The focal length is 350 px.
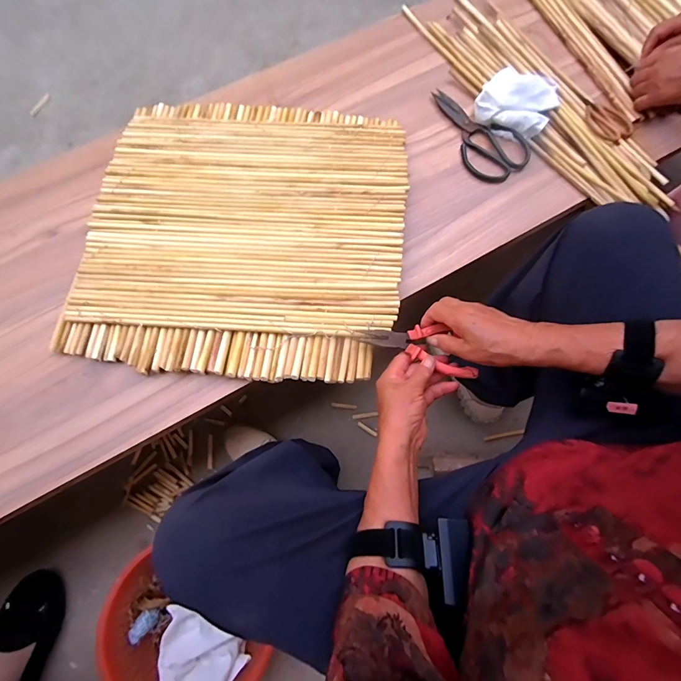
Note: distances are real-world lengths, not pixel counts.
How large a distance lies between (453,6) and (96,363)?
0.861 m

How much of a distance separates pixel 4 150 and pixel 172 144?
0.658m

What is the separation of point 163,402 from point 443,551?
381mm

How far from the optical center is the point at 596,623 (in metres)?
0.177

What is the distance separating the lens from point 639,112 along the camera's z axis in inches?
22.25

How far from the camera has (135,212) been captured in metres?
0.514

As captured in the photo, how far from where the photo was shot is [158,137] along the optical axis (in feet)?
1.814

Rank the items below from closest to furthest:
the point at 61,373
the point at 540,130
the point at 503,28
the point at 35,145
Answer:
1. the point at 61,373
2. the point at 540,130
3. the point at 503,28
4. the point at 35,145

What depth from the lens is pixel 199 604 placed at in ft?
0.925

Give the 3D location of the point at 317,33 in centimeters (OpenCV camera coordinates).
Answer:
(-6.8, -90.0, 103.4)

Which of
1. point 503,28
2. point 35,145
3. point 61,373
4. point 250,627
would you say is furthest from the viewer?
point 35,145

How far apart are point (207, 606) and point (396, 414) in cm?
23.3

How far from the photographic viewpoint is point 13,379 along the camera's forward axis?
1.557 ft

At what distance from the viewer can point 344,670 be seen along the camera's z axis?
251mm

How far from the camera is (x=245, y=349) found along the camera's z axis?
18.38 inches

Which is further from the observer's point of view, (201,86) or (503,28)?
(201,86)

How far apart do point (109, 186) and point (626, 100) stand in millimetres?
834

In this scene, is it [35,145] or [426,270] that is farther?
[35,145]

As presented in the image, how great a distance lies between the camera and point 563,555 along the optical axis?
0.231 meters

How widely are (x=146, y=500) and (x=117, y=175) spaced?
1.896 ft

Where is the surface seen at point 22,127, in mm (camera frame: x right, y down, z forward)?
(-801, -535, 888)

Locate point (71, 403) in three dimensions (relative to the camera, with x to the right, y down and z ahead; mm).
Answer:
(-360, 84, 473)

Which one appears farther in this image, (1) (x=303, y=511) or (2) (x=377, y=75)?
(2) (x=377, y=75)
